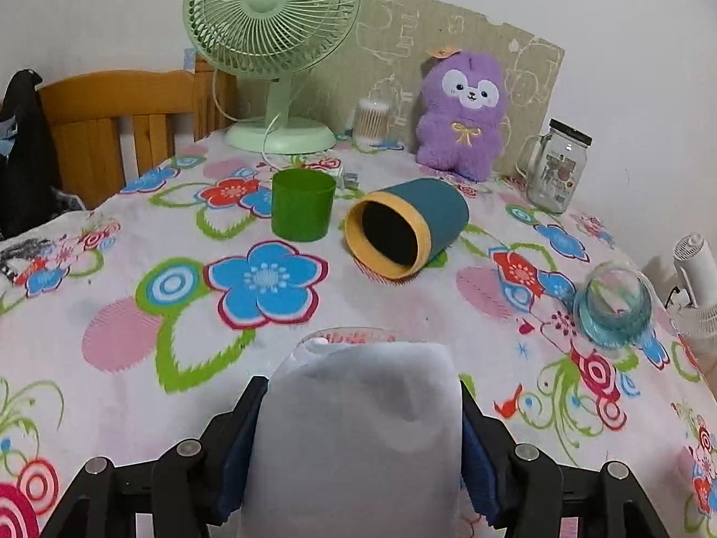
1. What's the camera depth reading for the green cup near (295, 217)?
Around 25.5 cm.
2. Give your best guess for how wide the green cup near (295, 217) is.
Around 4.8 cm.
